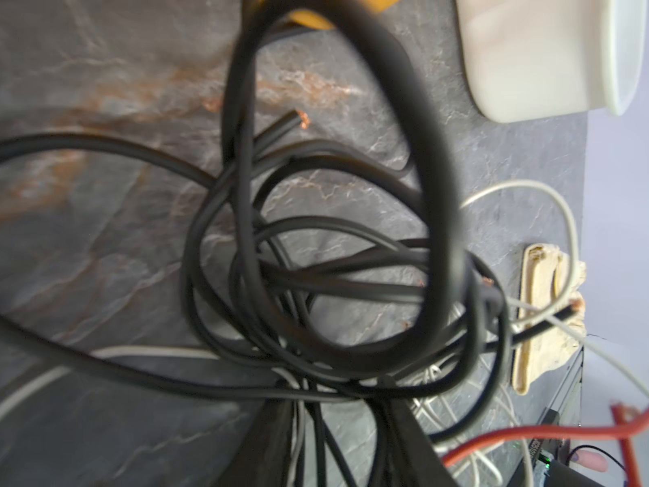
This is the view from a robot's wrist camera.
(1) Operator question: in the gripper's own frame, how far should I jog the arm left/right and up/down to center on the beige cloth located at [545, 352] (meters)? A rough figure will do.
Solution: 0.24 m right; 0.15 m down.
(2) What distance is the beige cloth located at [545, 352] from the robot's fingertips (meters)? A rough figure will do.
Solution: 0.32 m.
